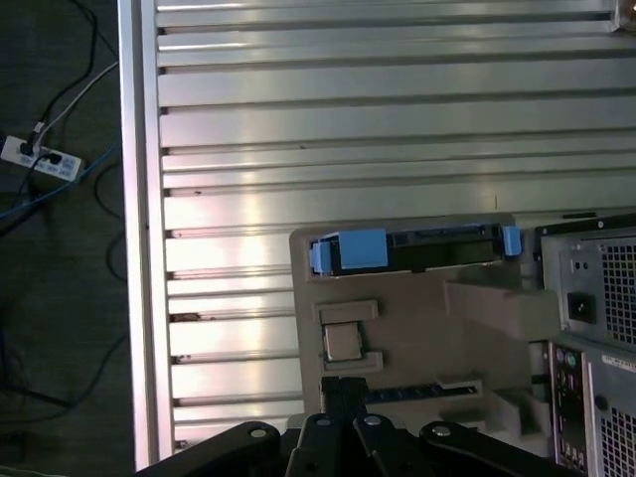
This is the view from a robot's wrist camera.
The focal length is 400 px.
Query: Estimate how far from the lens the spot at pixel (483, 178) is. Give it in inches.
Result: 15.2 inches
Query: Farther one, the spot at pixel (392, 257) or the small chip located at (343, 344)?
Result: The small chip located at (343, 344)
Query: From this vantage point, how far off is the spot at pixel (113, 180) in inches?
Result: 47.4 inches
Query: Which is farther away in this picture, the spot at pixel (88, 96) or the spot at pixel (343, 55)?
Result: The spot at pixel (88, 96)
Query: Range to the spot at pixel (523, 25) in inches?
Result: 15.3 inches
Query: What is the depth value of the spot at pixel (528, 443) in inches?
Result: 14.7 inches
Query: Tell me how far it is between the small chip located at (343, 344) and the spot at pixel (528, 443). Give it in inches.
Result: 8.1 inches
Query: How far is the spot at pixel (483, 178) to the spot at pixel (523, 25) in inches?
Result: 6.3 inches
